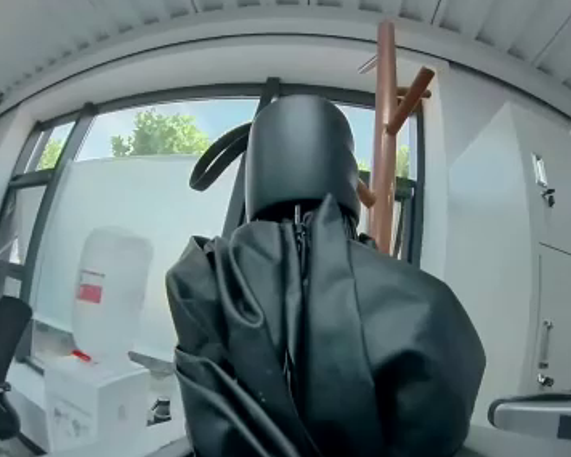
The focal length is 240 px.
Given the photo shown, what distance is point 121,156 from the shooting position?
162.5 cm

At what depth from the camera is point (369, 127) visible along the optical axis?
147.8 centimetres

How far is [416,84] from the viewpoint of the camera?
10.36 inches

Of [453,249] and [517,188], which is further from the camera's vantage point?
[453,249]

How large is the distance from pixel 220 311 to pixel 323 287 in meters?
0.033

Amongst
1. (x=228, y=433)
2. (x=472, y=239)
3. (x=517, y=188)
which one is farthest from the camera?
(x=472, y=239)

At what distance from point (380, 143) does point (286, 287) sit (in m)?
0.294

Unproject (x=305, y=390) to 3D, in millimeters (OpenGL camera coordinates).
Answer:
(5, -45, -58)

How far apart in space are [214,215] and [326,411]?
135.4cm

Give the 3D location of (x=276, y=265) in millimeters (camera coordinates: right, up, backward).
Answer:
(-3, -12, -78)

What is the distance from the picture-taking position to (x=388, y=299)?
0.064m

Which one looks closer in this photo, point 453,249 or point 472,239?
point 472,239

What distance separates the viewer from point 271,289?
7.3cm

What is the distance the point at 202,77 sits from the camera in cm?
161.8

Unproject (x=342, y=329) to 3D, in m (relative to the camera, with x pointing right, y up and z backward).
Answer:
(0.016, -0.027, -0.061)

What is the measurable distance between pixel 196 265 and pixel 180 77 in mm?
2018

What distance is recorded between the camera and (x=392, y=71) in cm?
35.3

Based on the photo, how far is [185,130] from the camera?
162.5cm

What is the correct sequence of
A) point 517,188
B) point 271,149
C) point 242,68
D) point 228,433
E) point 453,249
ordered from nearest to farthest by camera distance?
point 228,433, point 271,149, point 517,188, point 453,249, point 242,68

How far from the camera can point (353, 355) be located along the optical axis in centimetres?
5.7

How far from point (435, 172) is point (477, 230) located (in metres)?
0.523

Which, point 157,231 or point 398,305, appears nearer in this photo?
point 398,305
